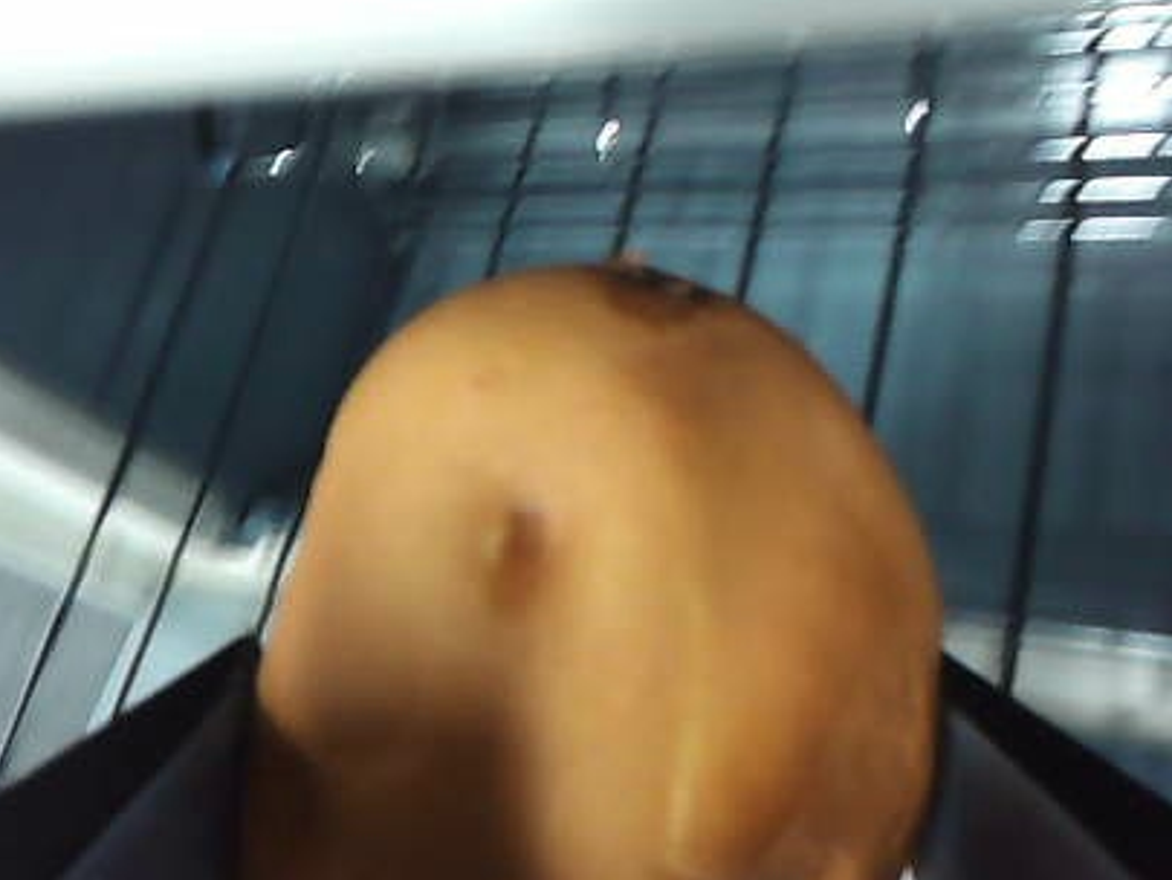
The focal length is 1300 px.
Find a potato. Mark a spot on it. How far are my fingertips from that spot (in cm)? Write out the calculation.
Where the fingertips would meet: pixel (594, 667), depth ~ 13.4 cm
Potato: pixel (606, 667), depth ~ 9.0 cm
Forward = object depth - fingertip depth = 9.0 - 13.4 = -4.4 cm
Right of the fingertips ~ 0.1 cm
Down from the fingertips ~ -0.9 cm
Total distance = sqrt(forward**2 + right**2 + down**2) = sqrt((-4.4)**2 + 0.1**2 + (-0.9)**2) = 4.5 cm
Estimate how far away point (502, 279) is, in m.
0.107
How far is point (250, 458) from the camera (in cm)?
25.5
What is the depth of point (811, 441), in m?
0.099
